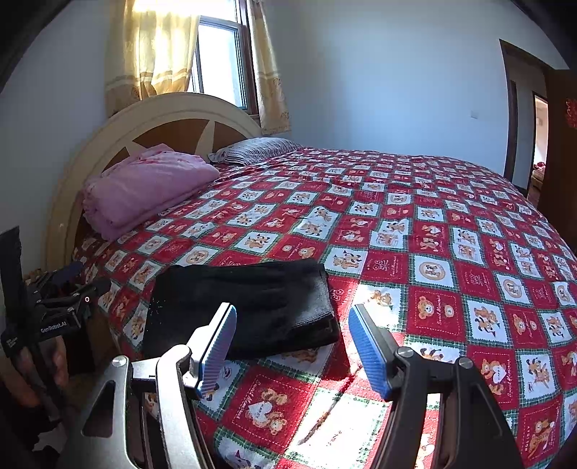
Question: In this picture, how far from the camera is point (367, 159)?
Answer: 110.3 centimetres

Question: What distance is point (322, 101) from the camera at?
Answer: 201.0 centimetres

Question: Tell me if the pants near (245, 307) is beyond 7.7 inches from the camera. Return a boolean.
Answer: true

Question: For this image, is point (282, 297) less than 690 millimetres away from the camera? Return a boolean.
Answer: true

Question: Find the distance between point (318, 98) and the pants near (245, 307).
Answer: 244.6 centimetres

